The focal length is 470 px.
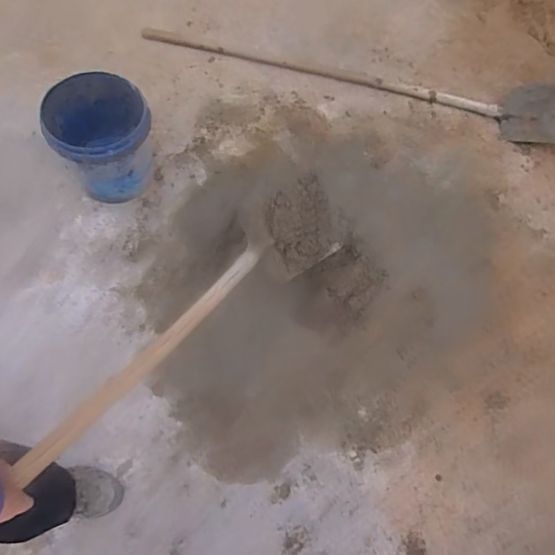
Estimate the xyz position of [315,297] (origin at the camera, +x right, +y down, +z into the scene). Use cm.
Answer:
(10.0, 5.3, 123.4)

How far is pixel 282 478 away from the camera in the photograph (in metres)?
1.106

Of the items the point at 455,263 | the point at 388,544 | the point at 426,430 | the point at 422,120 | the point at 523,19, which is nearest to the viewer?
the point at 388,544

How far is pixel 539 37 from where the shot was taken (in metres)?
1.791

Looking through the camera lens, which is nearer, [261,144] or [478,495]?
[478,495]

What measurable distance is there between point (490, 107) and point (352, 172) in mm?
577

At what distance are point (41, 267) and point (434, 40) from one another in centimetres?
157.7

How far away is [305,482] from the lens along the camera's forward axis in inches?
43.71

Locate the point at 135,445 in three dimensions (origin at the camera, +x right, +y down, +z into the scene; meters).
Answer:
(-0.328, 0.386, 1.091)

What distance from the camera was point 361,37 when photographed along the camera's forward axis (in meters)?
1.733

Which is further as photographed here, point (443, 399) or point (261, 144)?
point (261, 144)

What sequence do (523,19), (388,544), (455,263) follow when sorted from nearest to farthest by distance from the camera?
1. (388,544)
2. (455,263)
3. (523,19)

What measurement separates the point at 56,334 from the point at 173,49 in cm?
104.5

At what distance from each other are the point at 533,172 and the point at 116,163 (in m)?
1.287

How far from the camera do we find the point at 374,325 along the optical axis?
1266 millimetres

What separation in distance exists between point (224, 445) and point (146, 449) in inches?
7.09

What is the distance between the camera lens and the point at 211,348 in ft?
3.923

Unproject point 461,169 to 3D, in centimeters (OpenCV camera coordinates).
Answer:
(59.7, -35.0, 153.3)

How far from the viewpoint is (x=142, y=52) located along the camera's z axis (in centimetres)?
161.1

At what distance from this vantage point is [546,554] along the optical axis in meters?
1.083

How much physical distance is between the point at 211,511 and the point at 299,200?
743 millimetres

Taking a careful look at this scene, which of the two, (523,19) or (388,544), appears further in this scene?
(523,19)

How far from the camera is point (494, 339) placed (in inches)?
51.20
